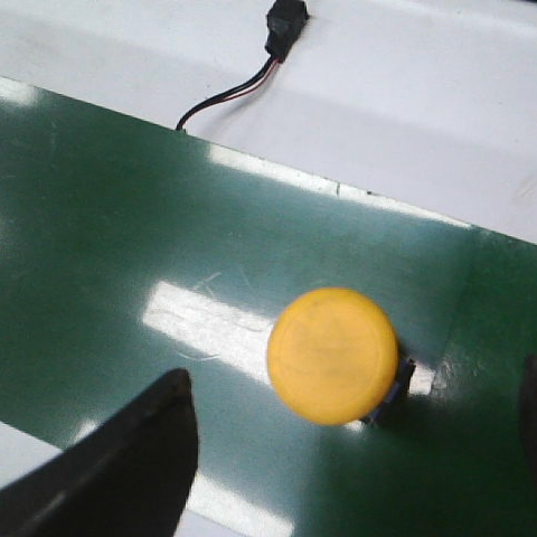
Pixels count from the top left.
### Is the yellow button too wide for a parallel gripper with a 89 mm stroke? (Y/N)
N

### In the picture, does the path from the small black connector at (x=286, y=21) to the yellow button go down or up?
down

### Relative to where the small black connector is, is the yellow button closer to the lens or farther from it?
closer

